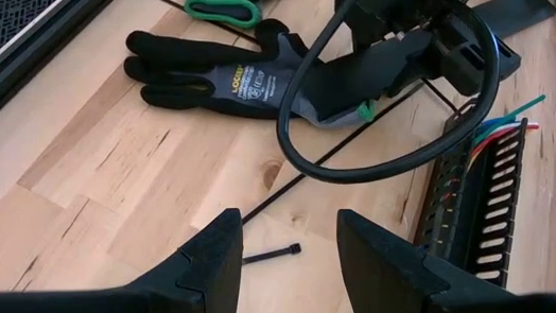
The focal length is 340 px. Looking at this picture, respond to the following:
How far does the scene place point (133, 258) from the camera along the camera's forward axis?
0.805ft

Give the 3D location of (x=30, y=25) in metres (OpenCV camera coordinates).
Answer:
(-0.222, -0.117, 0.299)

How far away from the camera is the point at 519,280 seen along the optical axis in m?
0.303

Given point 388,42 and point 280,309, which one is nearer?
point 280,309

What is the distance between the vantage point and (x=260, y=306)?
9.83 inches

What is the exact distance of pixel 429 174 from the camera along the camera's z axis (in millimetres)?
332

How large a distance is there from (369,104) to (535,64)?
26.2 centimetres

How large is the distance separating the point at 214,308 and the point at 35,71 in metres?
0.321

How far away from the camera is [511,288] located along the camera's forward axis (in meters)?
0.298

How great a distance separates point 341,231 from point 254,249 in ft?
0.581

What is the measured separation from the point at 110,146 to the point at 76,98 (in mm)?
57

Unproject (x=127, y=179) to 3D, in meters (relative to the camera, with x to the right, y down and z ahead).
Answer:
(-0.121, 0.019, 0.270)

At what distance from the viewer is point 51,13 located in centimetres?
30.8

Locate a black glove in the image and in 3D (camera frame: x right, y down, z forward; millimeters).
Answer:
[228,74], at (-46, -75, 317)

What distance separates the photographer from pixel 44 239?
0.238 metres

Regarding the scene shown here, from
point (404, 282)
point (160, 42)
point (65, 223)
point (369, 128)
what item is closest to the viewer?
point (404, 282)

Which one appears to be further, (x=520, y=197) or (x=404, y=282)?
(x=520, y=197)

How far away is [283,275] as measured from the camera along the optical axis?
0.863 ft
